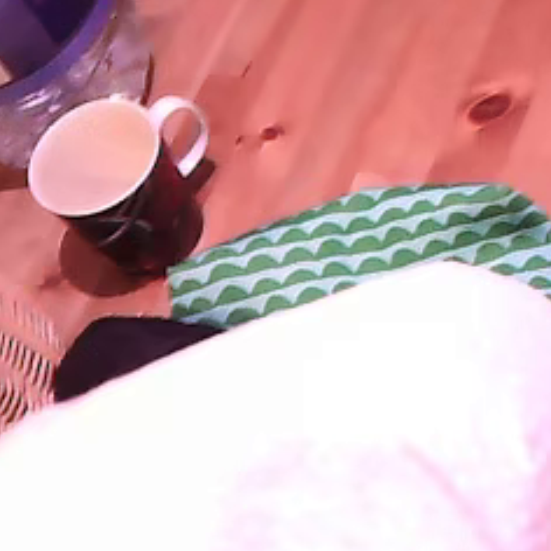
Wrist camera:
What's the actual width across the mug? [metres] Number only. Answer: 0.092
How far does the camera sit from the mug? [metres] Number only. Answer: 0.628
